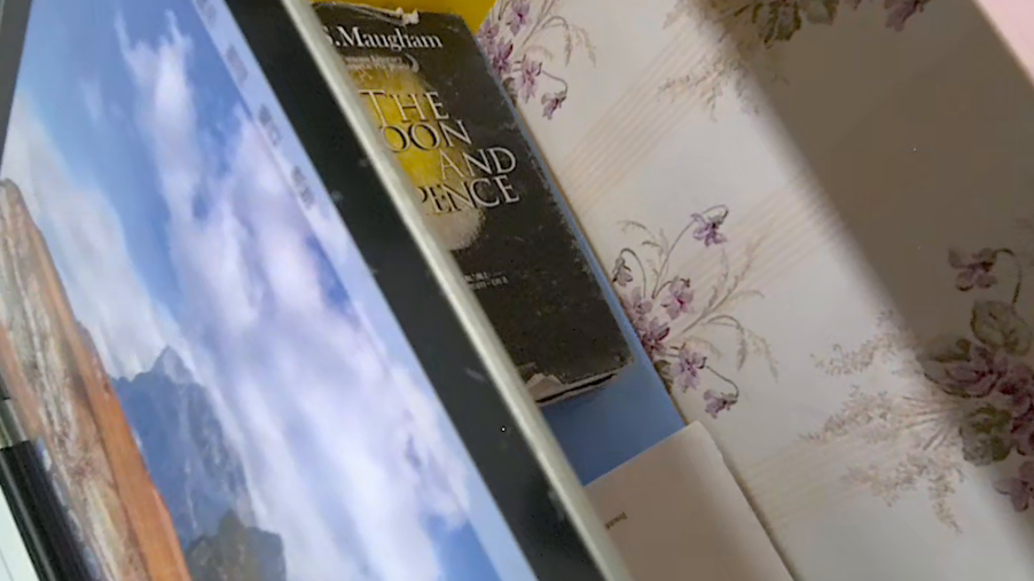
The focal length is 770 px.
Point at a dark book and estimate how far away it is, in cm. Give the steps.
Location: (424, 79)
Edge pixels: (386, 10), (590, 387)
Size in the image = sqrt((590 - 386)^2 + (387 - 10)^2) = 429 px
Actual size ≈ 21.7 cm
Depth = focal length * actual size / size in the image = 770 * 21.7 / 429 = 38.9 cm
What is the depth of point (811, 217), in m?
0.40
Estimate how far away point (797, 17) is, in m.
0.39
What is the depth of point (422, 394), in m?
0.11
